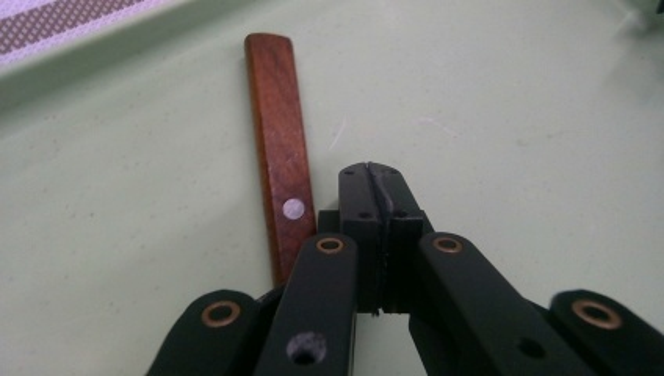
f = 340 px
Q1. Measure pixel (268, 35) to pixel (187, 28), straight line. (in centimeters) Format: JSON
A1. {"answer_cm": 2.7}

Q2. From the camera, how far is pixel (412, 118)? (in centimeters) Format: JSON
A2. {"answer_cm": 13.5}

Q3. What's the distance between pixel (552, 274) and pixel (108, 180)? (in centimeters) Format: JSON
A3. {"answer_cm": 15.5}

Q4. Estimate depth: pixel (552, 274). (in centimeters) Format: JSON
A4. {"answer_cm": 13.0}

Q5. i need the depth for pixel (268, 35)
(in centimeters) Format: JSON
A5. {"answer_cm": 11.4}

Q6. what depth is pixel (433, 163) at
(in centimeters) Format: JSON
A6. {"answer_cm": 13.0}

Q7. Looking at this photo, what's the depth of pixel (41, 57)? (in centimeters) Format: JSON
A7. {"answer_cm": 8.9}

Q8. Find out if pixel (187, 28) is farther than 8 centimeters from the camera
Format: JSON
A8. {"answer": true}

